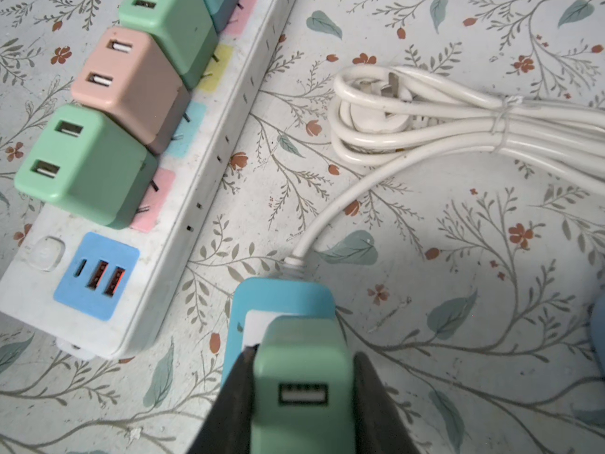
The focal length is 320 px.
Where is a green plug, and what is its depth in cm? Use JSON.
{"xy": [304, 423], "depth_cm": 7.7}
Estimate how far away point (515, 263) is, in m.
0.174
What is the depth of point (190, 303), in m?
0.180
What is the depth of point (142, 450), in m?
0.158
